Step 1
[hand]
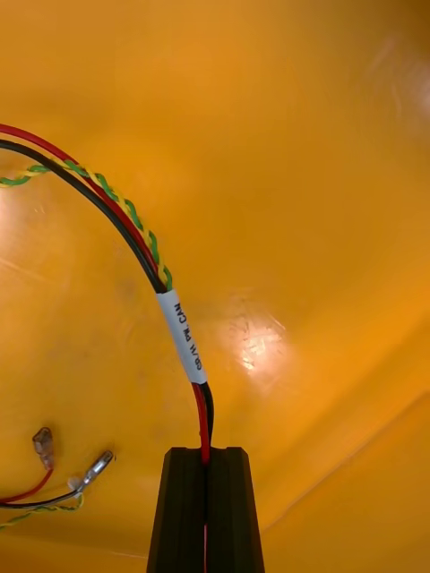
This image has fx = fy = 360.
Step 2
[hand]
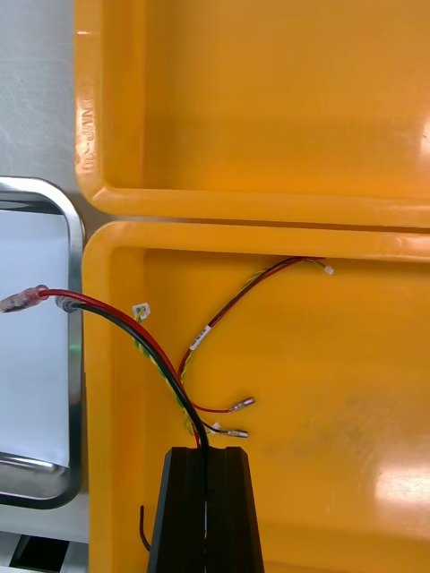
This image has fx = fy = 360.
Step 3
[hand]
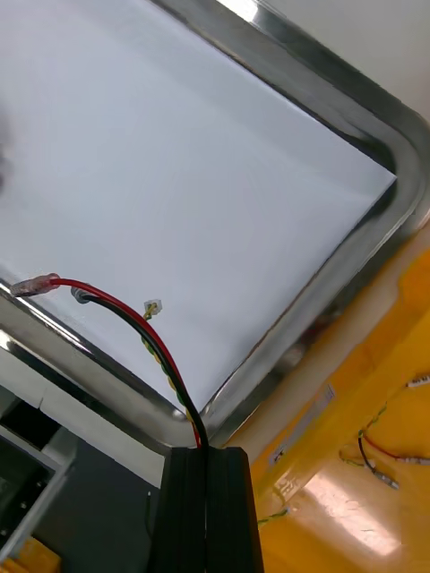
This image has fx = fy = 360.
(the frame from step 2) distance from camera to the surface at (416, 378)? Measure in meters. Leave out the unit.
0.264
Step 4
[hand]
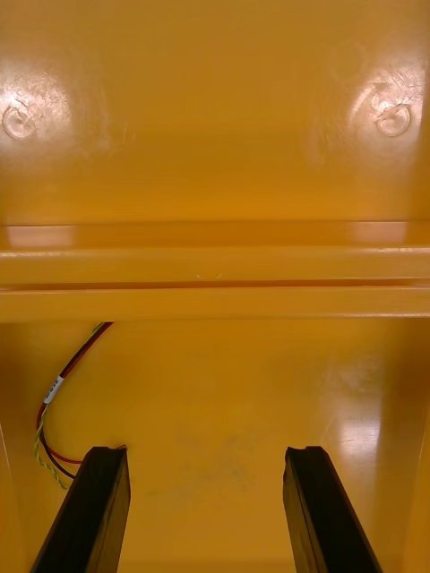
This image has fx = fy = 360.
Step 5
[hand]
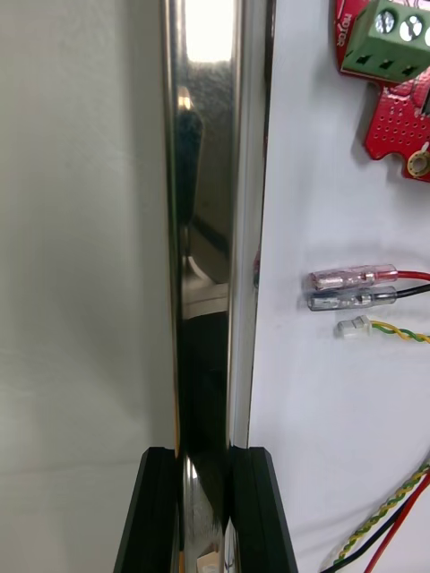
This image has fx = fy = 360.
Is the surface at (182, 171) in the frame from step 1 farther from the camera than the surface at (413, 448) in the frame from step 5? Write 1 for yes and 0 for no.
0
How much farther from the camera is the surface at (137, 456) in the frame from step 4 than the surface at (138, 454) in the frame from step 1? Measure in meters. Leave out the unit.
0.089
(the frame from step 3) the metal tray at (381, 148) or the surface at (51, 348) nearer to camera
metal tray at (381, 148)
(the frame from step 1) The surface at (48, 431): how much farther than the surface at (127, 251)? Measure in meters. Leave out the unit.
0.031
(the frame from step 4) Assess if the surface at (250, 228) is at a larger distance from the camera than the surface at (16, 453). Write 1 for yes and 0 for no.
0
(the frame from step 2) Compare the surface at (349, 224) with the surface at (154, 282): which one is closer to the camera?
surface at (349, 224)
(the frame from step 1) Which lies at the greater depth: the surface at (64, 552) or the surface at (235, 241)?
surface at (64, 552)
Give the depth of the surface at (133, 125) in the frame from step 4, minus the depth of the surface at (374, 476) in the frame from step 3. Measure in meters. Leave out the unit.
-0.061
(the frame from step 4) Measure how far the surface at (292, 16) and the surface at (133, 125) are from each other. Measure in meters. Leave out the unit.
0.102
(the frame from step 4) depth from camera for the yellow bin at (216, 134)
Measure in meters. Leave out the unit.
0.199
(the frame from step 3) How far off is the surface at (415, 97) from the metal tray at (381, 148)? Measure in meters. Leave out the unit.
0.035
